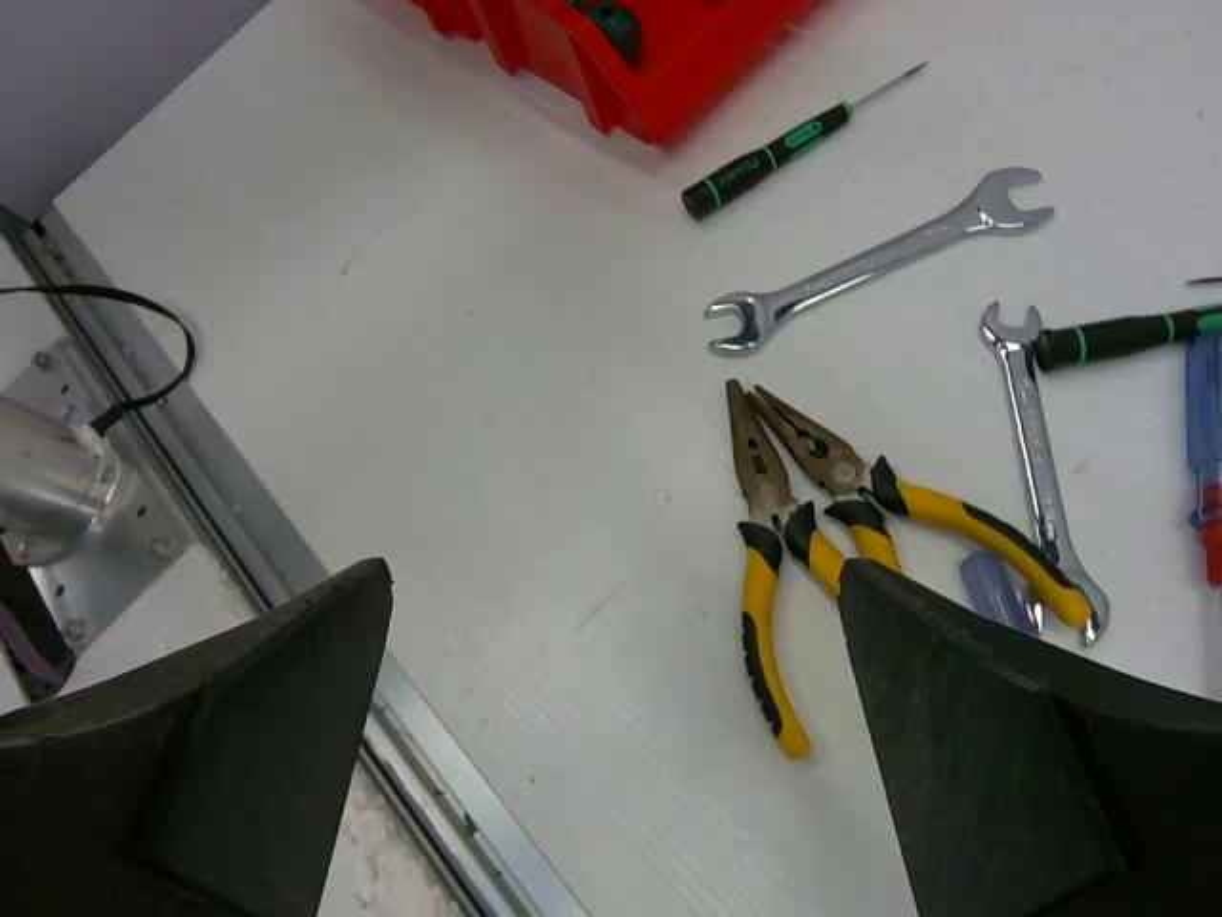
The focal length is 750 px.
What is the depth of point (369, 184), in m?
0.467
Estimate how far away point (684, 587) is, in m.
0.327
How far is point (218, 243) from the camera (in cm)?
48.6
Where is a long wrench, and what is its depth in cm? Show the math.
Pixel: (879, 258)
Edges: (738, 321), (1013, 201)
Size in the image = √((1013 - 738)² + (321 - 201)²) = 300 px
Real size ≈ 13.9 cm
Depth = focal length × real size / size in the image = 750 × 13.9 / 300 = 34.8 cm
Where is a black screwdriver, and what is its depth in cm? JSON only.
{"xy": [774, 157], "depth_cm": 38.3}
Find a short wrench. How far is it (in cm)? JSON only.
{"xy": [1035, 449], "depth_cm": 30.8}
